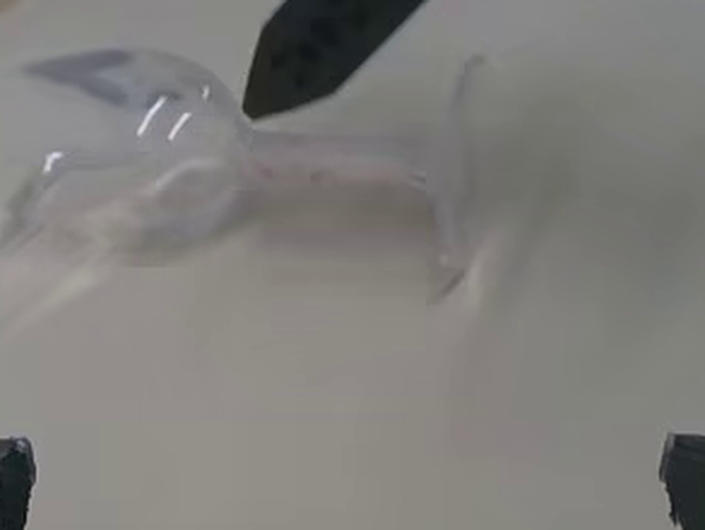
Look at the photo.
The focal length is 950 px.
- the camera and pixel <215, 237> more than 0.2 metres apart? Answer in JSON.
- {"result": true}
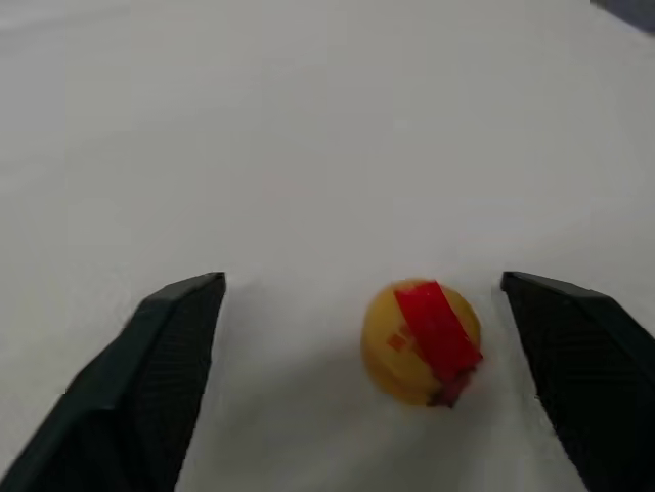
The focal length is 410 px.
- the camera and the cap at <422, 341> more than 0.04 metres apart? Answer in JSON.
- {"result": true}
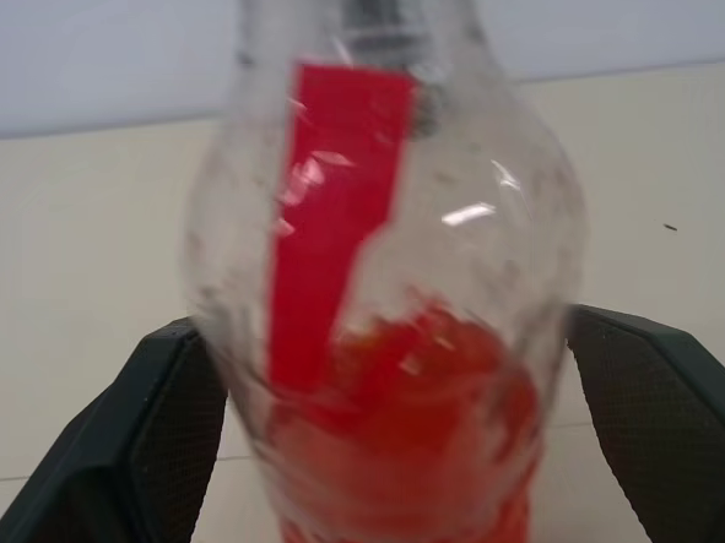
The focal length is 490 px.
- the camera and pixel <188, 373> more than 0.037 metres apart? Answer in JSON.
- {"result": true}
